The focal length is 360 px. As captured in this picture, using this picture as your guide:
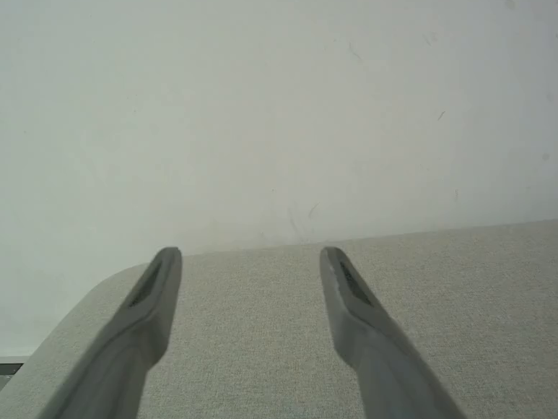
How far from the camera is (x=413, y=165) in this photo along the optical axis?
56.0cm

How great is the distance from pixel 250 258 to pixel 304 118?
0.230m

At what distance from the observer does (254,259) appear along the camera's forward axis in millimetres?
457

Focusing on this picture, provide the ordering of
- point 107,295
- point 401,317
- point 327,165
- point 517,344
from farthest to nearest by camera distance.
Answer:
point 327,165 > point 107,295 > point 401,317 > point 517,344

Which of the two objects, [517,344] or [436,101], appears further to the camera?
[436,101]

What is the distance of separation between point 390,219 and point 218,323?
0.372 m

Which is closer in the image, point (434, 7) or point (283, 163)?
point (434, 7)

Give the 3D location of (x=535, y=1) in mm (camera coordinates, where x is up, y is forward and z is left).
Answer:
(268, 449, -330)

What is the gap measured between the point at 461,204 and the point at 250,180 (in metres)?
0.348

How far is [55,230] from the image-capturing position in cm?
66.4

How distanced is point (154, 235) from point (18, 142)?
28.6 centimetres

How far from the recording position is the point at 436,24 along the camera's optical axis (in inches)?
18.51

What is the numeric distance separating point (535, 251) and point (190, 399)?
35.5 centimetres

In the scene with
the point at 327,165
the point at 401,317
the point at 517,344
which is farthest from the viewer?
the point at 327,165

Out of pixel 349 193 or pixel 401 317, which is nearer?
pixel 401 317

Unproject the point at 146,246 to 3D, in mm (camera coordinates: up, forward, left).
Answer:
(-73, 667, 256)

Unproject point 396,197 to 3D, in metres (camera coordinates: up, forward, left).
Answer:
(0.019, 0.586, -0.192)

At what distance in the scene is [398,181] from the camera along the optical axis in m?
0.575

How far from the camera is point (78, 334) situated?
0.381 meters

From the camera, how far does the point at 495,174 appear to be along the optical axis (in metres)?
0.558

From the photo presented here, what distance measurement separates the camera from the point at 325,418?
22.8cm

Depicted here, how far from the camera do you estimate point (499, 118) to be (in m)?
0.519

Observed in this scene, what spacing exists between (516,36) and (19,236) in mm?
912
